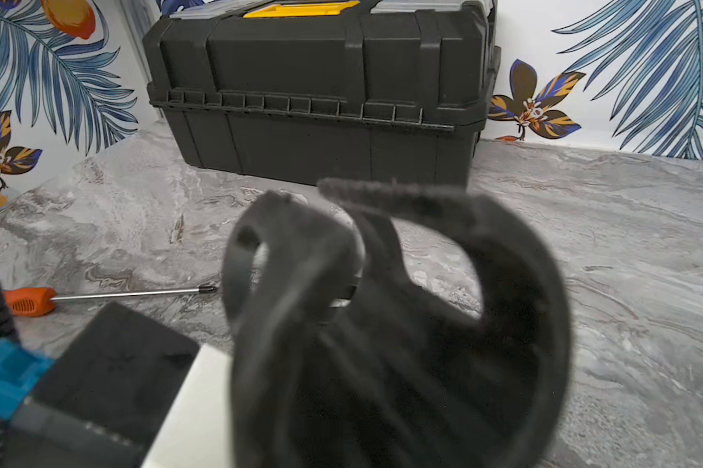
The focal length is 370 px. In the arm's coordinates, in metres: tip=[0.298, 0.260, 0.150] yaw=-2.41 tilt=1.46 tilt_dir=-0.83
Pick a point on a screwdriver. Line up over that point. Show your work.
Screwdriver: at (30, 303)
Spot straight below the gripper: (347, 408)
Offset right in the image ≈ -0.299 m
Offset up in the image ≈ 0.178 m
Image right, in the arm's axes = (cos(yaw), sin(yaw)) = (cos(-2.41), sin(-2.41)) = (-0.744, -0.668)
Image up, in the arm's axes = (-sin(yaw), cos(yaw)) = (0.668, -0.744)
Move = offset right × image right + offset up × image up = -0.299 × (-0.744, -0.668) + 0.178 × (0.668, -0.744) = (0.341, 0.067) m
Goal = tip + move = (0.298, 0.260) + (0.341, 0.067) = (0.639, 0.327) m
Distance to move = √(0.341² + 0.067²) = 0.348 m
Lined up before moving (within 0.02 m)? 0.348 ≥ 0.02, so no
